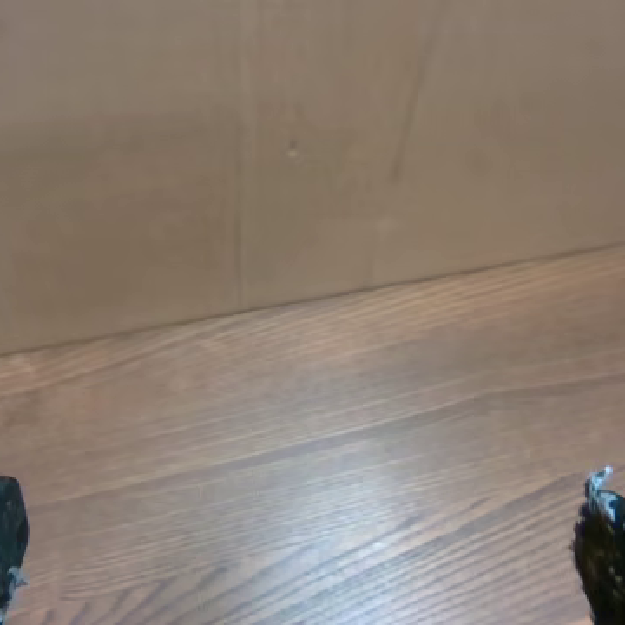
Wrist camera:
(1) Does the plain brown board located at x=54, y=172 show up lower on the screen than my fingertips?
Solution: No.
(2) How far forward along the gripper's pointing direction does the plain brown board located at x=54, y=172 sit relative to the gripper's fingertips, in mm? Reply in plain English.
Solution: 356 mm forward.
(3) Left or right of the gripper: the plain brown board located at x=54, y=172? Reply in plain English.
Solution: Easy: left.
